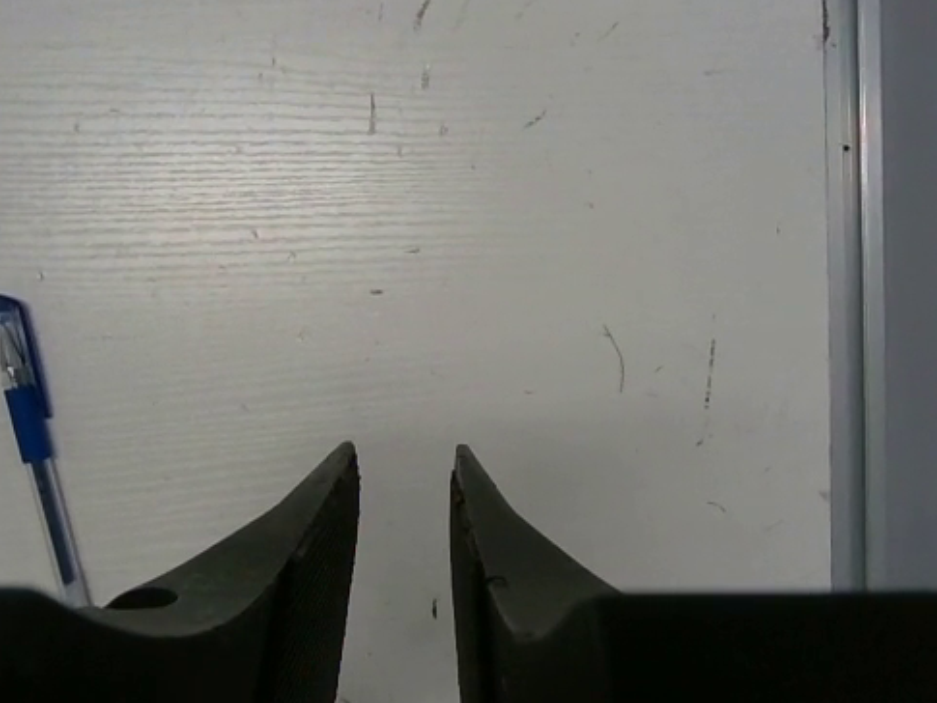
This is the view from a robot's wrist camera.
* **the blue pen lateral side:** Left.
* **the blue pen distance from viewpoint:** 28.5 cm.
